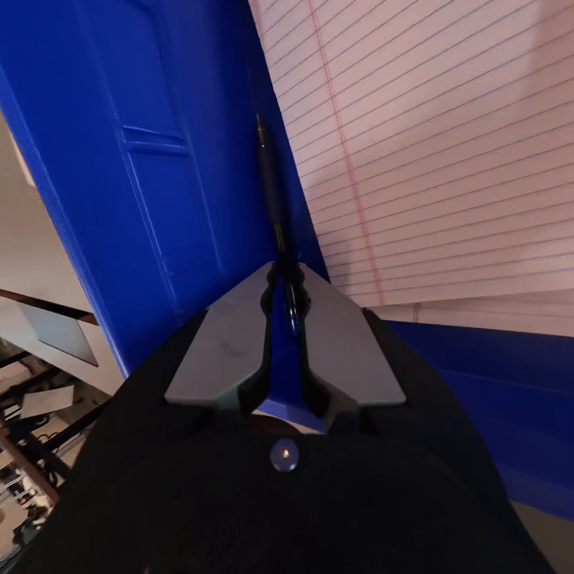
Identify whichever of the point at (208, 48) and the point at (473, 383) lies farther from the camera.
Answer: the point at (473, 383)
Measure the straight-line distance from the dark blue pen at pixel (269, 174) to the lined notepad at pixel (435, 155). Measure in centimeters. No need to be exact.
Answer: 8 centimetres
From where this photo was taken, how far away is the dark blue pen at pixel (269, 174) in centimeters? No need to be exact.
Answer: 13 centimetres
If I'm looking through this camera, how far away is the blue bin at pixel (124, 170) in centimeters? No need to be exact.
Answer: 8 centimetres
